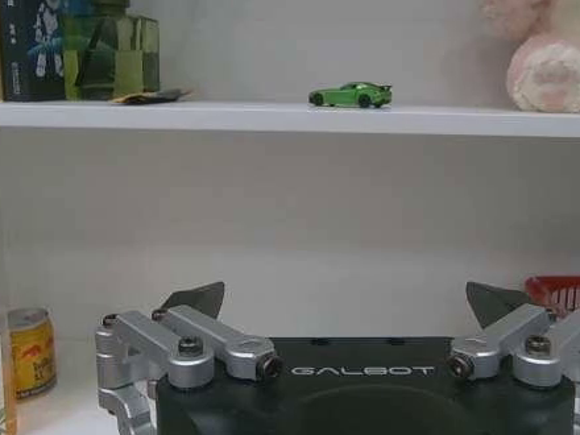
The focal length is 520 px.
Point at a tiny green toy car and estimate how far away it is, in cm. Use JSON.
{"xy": [353, 94], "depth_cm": 49.6}
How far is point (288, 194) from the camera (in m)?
0.70
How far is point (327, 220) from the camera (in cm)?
70.8
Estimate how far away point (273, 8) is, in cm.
65.9
